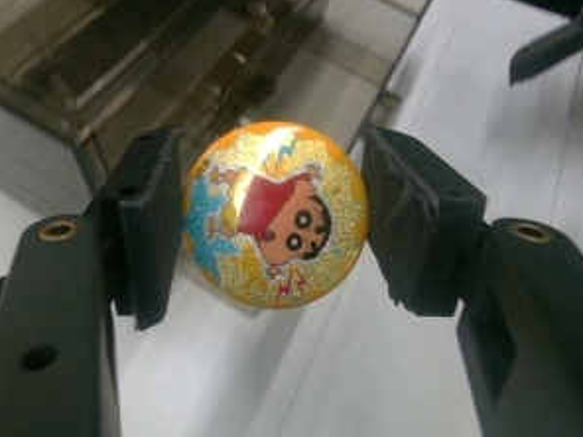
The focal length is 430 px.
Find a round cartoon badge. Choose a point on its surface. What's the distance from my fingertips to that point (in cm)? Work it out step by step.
Where the fingertips would meet: at (261, 182), depth: about 10.8 cm
Round cartoon badge: at (274, 195), depth: about 9.0 cm
Ahead = object depth - fingertip depth = 9.0 - 10.8 = -1.8 cm
Right of the fingertips: about 0.2 cm
Down from the fingertips: about 0.4 cm
Total distance = sqrt(ahead^2 + right^2 + down^2) = sqrt((-1.8)^2 + 0.2^2 + 0.4^2) = 1.9 cm
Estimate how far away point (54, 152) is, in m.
0.136
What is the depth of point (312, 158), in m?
0.092
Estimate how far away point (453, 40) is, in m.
0.329
